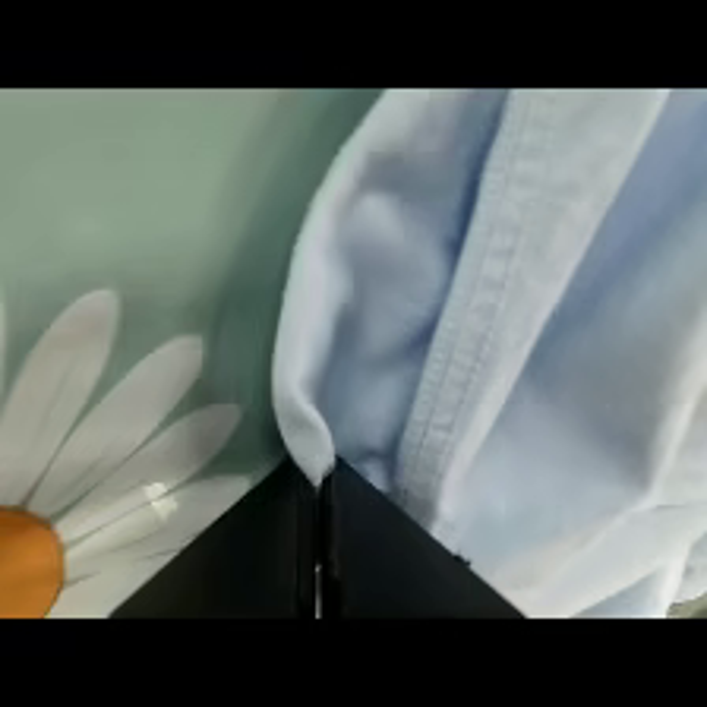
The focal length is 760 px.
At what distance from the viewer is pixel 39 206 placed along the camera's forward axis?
108 mm

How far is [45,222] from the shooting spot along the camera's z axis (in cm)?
10.9

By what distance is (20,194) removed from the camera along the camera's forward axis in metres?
0.106

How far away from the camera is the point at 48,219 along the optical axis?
109 millimetres

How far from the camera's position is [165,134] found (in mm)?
113

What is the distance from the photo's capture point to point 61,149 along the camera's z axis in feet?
0.349

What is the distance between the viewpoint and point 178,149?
0.376ft
